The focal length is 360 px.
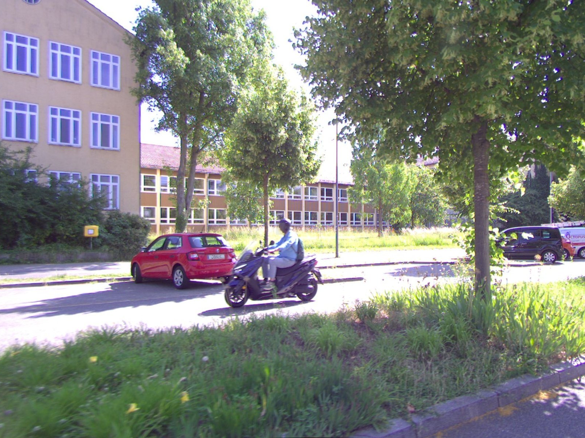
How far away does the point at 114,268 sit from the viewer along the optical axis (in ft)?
46.0

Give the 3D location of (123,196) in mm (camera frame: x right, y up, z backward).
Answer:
(-10363, 1354, -22949)

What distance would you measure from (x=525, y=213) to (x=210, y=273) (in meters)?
45.2

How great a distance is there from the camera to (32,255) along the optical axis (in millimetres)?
15463

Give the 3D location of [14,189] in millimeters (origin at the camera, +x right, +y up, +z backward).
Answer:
(-12389, 1283, -16931)

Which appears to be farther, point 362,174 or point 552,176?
point 362,174

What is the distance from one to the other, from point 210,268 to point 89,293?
299 centimetres

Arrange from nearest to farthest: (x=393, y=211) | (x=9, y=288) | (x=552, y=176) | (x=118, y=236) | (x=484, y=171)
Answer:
1. (x=552, y=176)
2. (x=484, y=171)
3. (x=9, y=288)
4. (x=118, y=236)
5. (x=393, y=211)

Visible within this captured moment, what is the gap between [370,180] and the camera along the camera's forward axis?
3397 cm

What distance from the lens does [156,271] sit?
1036cm

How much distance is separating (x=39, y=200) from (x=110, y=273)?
7.67 meters

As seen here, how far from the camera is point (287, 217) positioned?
51692mm

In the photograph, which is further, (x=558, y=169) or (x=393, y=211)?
(x=393, y=211)

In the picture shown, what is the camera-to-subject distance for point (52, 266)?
47.2ft

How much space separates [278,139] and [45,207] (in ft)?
38.6

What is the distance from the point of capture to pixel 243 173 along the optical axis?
11.9 m

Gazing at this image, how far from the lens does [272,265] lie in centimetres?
714

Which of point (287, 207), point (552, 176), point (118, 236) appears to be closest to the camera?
point (552, 176)

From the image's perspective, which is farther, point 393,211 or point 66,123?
point 393,211

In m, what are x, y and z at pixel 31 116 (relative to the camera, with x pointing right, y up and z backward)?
(-14.40, 5.48, -20.98)

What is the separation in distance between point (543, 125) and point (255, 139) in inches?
296

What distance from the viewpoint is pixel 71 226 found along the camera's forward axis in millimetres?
16404

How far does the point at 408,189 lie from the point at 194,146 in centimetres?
2292
